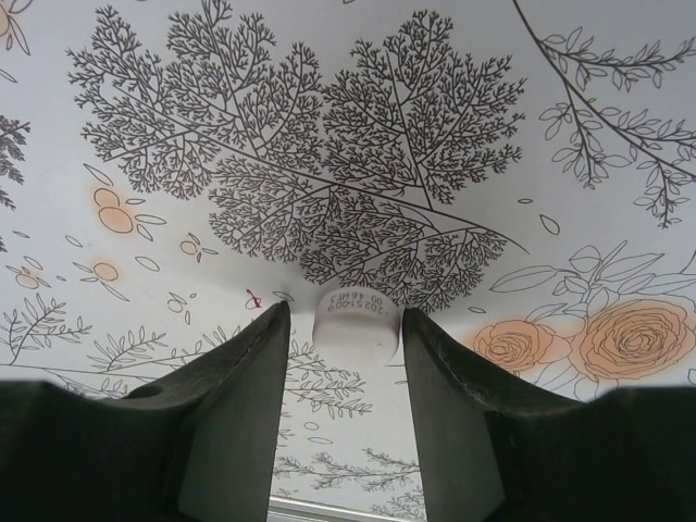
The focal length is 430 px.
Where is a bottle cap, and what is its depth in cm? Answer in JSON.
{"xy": [356, 322], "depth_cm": 13.7}
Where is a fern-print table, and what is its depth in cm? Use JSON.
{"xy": [327, 131], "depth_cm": 11.5}
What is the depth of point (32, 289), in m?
0.160
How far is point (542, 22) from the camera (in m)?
0.096
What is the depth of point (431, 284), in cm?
14.1
